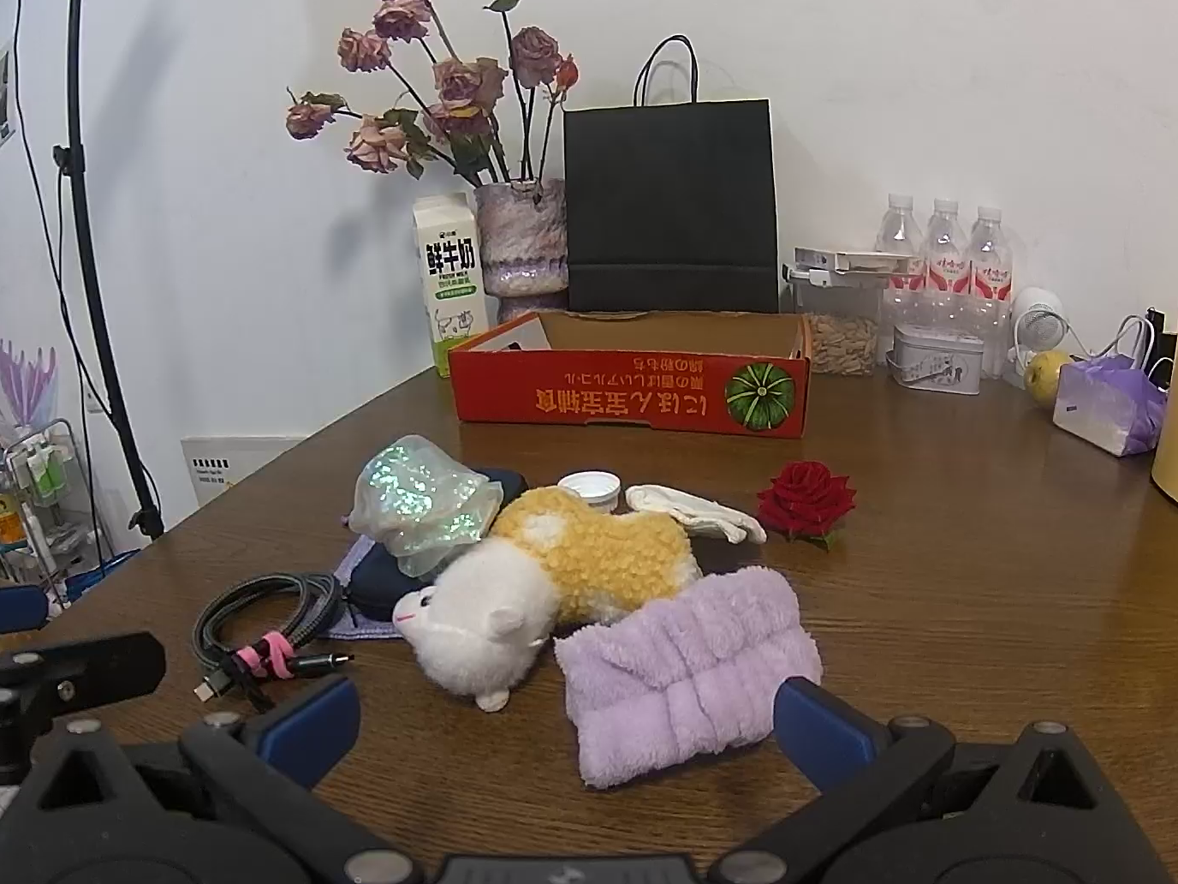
Am I right that the purple cloth at (678, 681) is wider than 10 cm?
[a] Yes
[b] No
b
Work out whether the purple cloth at (678, 681) or the orange cardboard box at (678, 371) is the more distant one.
[a] the orange cardboard box
[b] the purple cloth
a
Measure the straight-line distance from the black paper bag at (669, 189) to the purple cloth at (678, 681).
[a] 29.2 cm
[b] 128.8 cm
[c] 61.3 cm
c
What depth would a depth sensor at the camera report for the black paper bag at (669, 189)?
[a] 16.3 cm
[b] 25.7 cm
[c] 63.6 cm
[d] 40.4 cm
c
